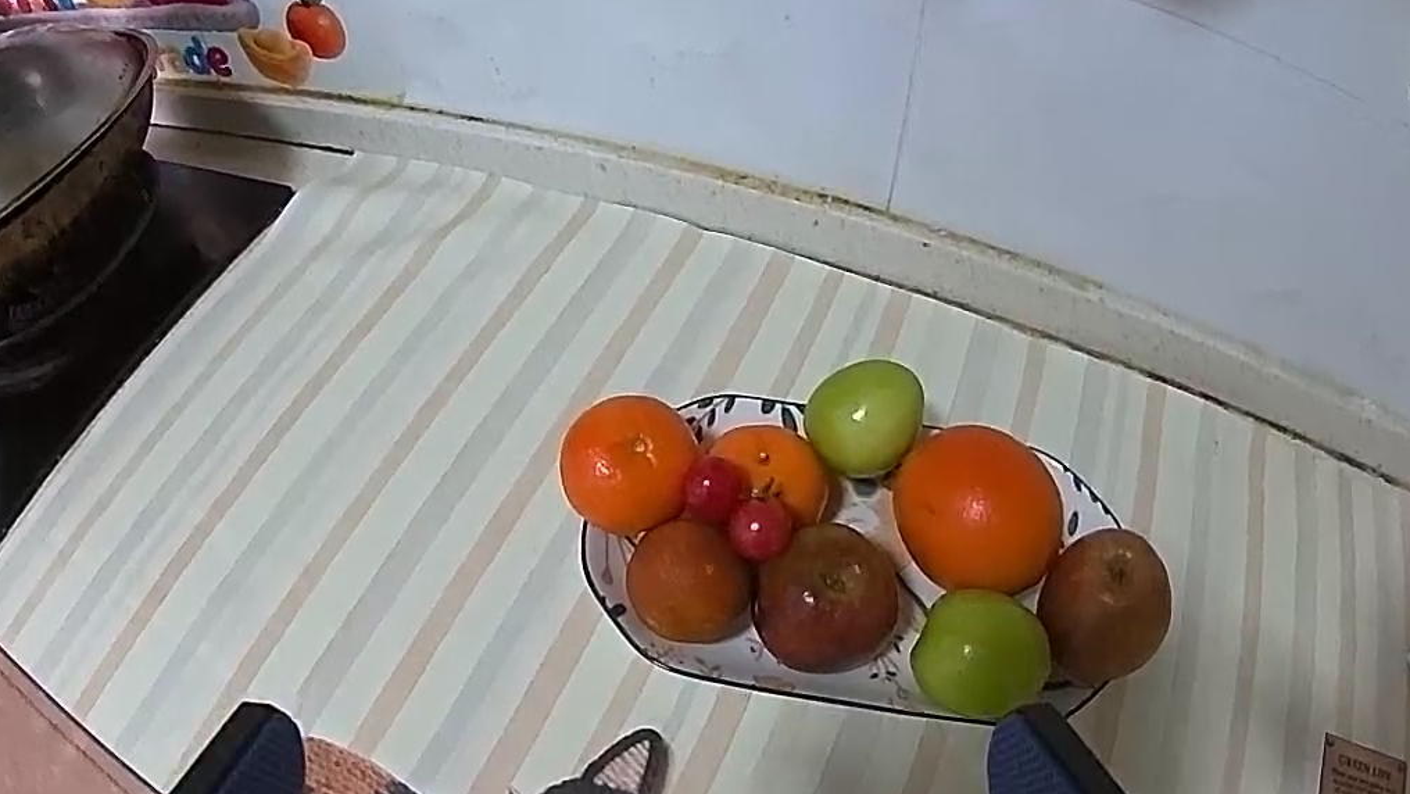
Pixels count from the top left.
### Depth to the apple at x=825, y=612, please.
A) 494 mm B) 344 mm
B) 344 mm

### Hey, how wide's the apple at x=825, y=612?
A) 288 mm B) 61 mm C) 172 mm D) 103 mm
B) 61 mm

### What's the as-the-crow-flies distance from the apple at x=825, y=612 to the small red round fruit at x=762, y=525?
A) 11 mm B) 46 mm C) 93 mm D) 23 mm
B) 46 mm

